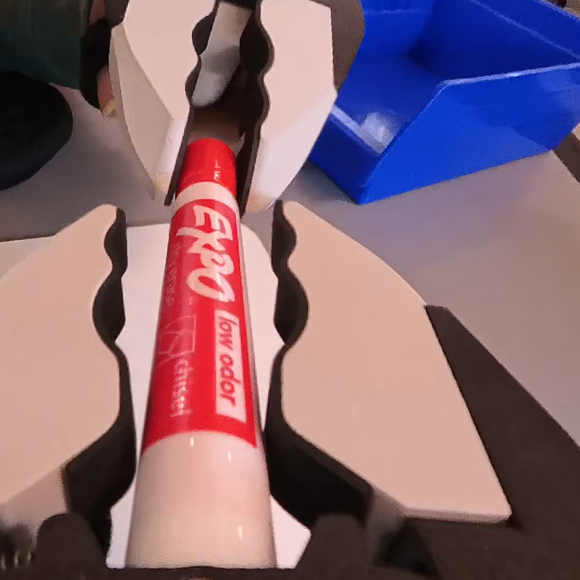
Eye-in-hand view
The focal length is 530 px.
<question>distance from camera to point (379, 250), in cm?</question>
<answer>35.5 centimetres</answer>
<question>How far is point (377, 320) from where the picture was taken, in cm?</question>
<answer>9.4 centimetres</answer>
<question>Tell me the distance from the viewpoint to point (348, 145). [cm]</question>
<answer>35.1 centimetres</answer>
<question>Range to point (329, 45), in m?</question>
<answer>0.175 metres</answer>
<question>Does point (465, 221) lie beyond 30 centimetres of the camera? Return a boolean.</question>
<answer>true</answer>
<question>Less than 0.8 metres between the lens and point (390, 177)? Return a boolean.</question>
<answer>true</answer>
